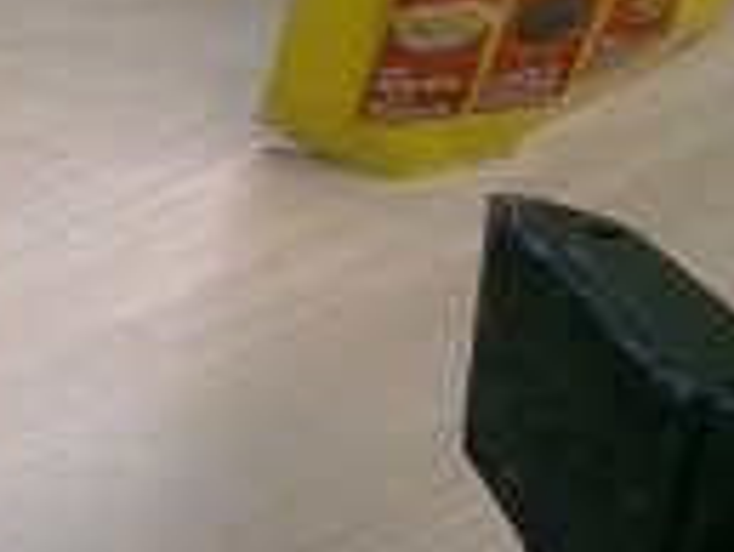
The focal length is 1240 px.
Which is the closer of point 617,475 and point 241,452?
point 617,475

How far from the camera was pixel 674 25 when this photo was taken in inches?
8.14

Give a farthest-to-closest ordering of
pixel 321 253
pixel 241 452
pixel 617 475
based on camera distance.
pixel 321 253
pixel 241 452
pixel 617 475

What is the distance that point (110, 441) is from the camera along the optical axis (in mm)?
161

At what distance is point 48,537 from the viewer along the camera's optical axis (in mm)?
150

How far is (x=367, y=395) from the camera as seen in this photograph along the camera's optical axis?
0.575ft

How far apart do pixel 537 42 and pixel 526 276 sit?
90 mm

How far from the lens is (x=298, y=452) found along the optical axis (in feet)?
0.547

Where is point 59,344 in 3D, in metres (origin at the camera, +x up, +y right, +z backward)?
(-0.010, -0.043, -0.168)

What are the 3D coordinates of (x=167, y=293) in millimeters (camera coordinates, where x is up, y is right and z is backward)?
(-2, -29, -178)

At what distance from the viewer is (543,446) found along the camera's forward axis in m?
0.103

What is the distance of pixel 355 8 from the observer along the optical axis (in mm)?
172

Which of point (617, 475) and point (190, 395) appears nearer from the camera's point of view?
point (617, 475)

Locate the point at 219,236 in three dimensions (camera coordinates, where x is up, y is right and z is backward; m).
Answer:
(0.006, -0.023, -0.186)

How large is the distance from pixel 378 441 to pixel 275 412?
0.014 m

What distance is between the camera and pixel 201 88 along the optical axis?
0.672 feet

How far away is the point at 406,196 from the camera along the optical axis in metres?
0.200

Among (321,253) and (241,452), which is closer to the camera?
(241,452)

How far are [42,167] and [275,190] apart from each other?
0.120 feet

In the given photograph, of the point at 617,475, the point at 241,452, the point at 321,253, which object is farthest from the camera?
the point at 321,253

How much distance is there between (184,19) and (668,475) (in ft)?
0.493

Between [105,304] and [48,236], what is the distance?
1.5 centimetres
